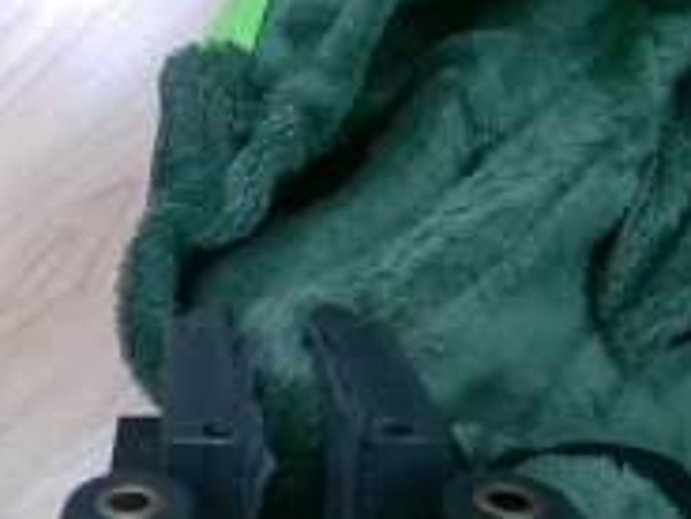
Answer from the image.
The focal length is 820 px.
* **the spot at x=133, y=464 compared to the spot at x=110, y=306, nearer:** the spot at x=133, y=464
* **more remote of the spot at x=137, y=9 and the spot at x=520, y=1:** the spot at x=137, y=9
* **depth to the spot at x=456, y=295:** 10.9 cm
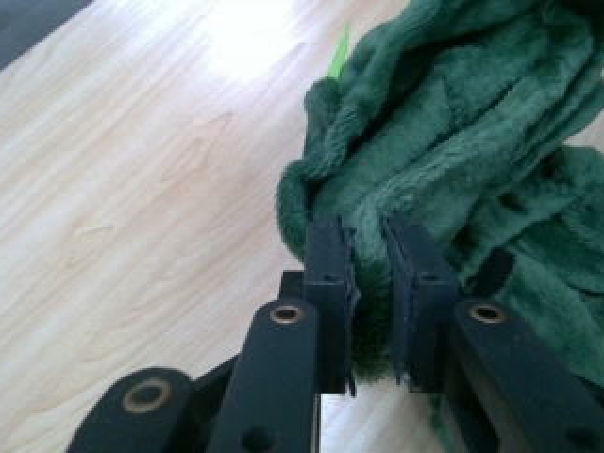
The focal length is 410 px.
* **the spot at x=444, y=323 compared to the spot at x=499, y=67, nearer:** the spot at x=444, y=323
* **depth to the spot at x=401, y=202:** 9.8 cm
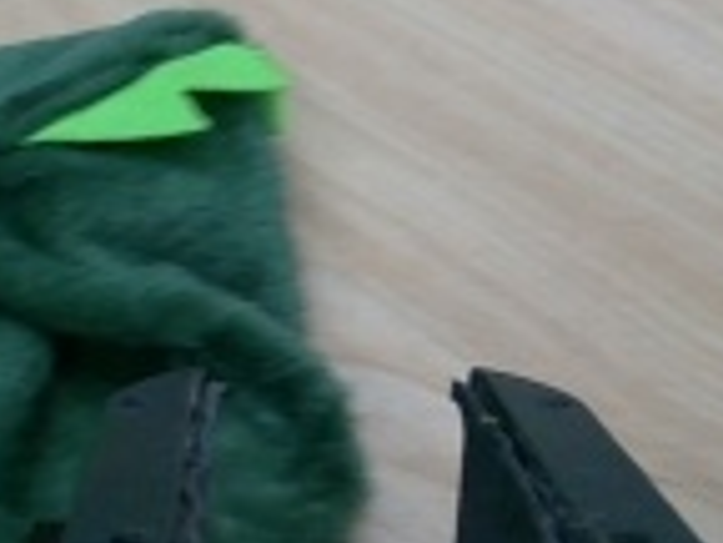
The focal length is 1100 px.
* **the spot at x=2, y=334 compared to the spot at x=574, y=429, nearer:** the spot at x=574, y=429
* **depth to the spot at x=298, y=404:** 13.8 cm
